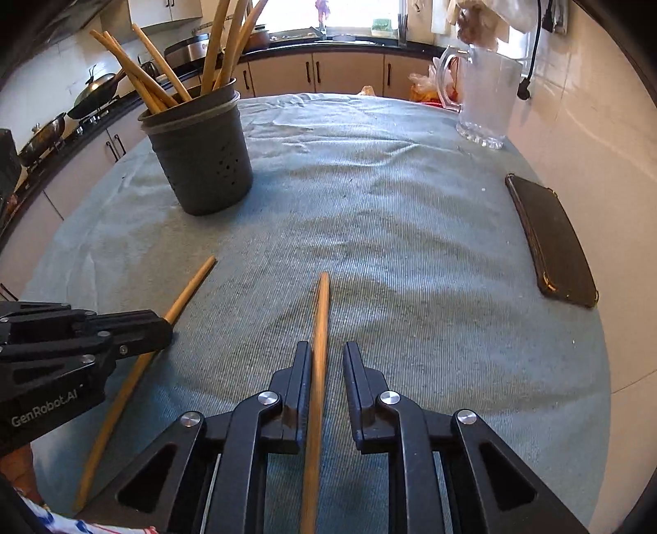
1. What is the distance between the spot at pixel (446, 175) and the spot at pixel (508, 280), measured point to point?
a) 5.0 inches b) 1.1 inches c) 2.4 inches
a
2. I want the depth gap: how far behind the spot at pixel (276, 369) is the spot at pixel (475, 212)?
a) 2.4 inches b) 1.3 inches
a
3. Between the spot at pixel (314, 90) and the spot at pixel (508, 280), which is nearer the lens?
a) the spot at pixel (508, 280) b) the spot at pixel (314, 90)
a
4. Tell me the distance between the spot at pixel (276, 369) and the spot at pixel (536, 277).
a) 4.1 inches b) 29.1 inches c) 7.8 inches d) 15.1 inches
c
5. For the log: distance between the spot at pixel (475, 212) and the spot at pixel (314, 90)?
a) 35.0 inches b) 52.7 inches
b
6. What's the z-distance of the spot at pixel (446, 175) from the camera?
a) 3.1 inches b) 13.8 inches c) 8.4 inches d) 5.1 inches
c
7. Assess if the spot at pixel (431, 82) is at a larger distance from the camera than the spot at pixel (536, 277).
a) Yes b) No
a
